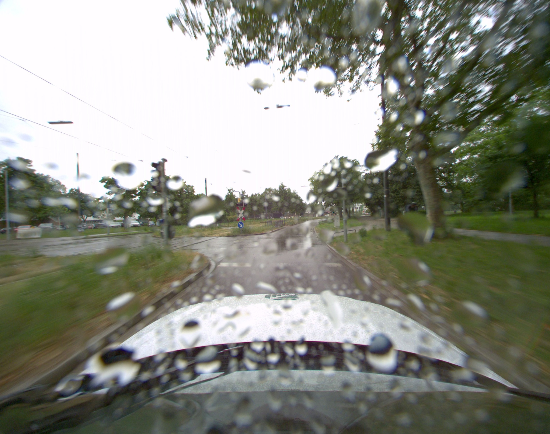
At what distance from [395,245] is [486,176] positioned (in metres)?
13.1

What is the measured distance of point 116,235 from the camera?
22.0 meters

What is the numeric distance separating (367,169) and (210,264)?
3807 cm

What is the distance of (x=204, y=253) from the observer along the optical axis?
7.84m

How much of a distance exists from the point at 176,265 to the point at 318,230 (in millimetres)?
15923

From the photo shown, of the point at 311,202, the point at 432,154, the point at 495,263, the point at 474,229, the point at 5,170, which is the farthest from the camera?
the point at 311,202

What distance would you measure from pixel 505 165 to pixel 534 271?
1469 centimetres

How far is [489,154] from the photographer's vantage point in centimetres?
1496

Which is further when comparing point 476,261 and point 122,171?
point 122,171

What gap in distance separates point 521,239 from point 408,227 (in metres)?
7.21

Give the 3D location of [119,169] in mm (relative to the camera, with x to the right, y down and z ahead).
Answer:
(-23544, -6798, 30512)

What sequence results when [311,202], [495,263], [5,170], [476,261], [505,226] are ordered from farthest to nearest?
[311,202] → [5,170] → [505,226] → [476,261] → [495,263]

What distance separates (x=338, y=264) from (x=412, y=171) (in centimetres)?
3858

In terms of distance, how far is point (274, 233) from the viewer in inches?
727

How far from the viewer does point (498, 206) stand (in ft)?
129

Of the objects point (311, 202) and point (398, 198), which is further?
point (311, 202)

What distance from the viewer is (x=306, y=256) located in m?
7.69

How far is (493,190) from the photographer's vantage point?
15.2 metres

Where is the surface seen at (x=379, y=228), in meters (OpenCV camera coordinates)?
(6.84, 0.88, 13.97)

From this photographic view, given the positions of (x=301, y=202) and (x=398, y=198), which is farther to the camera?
(x=301, y=202)

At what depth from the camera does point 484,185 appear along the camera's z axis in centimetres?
1531

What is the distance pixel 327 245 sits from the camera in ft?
34.8

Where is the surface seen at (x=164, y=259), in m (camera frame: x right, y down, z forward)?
(-2.99, 1.12, 5.38)
